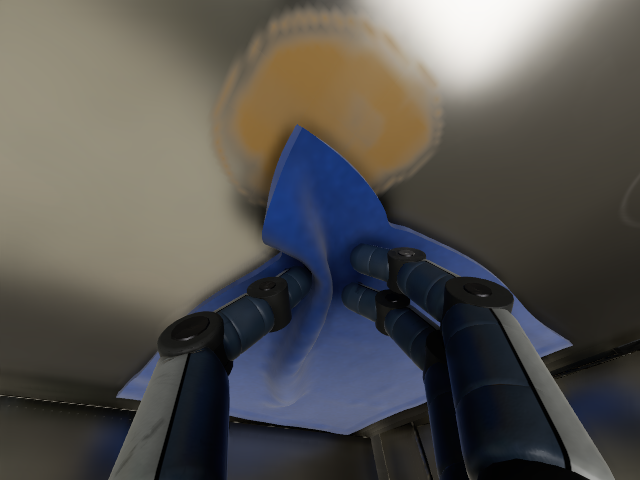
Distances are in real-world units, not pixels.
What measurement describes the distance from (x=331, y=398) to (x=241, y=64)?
305mm

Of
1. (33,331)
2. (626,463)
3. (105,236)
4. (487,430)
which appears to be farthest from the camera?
(626,463)

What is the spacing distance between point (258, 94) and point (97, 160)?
7.0 cm

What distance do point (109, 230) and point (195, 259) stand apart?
4.0cm

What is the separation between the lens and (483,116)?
0.091 meters

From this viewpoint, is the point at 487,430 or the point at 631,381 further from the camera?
the point at 631,381

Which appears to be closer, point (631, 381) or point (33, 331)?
point (33, 331)

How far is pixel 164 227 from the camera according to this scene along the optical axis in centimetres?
11.2

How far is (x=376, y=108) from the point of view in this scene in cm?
8.6

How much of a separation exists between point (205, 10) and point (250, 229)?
0.079 m

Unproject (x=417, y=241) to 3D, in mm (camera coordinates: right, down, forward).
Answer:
(52, 1, 122)

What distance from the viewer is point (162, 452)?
4.4 centimetres

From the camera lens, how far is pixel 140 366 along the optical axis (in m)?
0.193

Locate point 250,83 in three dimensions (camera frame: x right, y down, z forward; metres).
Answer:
(-0.024, -0.054, 0.078)

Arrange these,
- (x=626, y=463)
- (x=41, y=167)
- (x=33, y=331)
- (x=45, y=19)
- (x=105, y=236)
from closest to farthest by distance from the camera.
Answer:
(x=45, y=19) < (x=41, y=167) < (x=105, y=236) < (x=33, y=331) < (x=626, y=463)

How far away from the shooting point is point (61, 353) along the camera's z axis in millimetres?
173

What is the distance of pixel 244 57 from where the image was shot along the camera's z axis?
0.075m

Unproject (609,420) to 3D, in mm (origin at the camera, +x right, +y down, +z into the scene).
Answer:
(300, 187, 237)

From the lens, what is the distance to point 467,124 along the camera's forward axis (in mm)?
92

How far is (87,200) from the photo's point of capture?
0.330 feet

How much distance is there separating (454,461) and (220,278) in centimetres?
12.6

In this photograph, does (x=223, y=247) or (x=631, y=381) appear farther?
(x=631, y=381)
